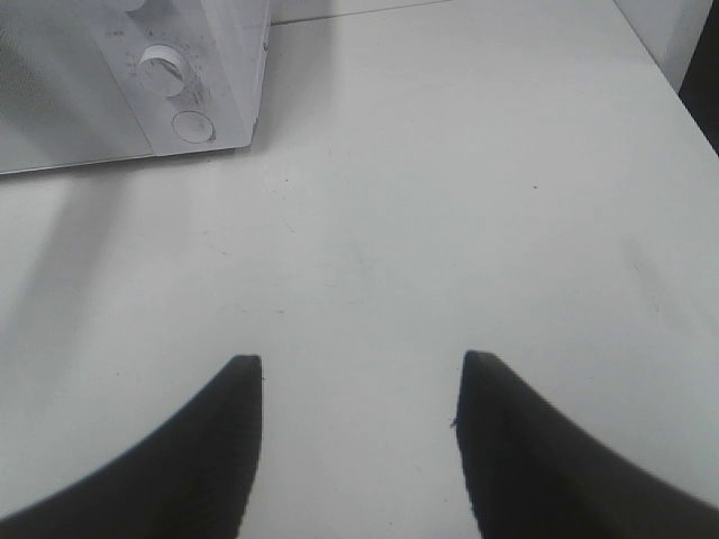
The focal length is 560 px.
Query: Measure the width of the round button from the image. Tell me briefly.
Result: About 1.4 inches, judging by the image.
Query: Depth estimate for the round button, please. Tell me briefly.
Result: Maybe 20.0 inches.
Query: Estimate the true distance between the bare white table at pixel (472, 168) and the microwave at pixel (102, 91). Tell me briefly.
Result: Around 12.7 inches.
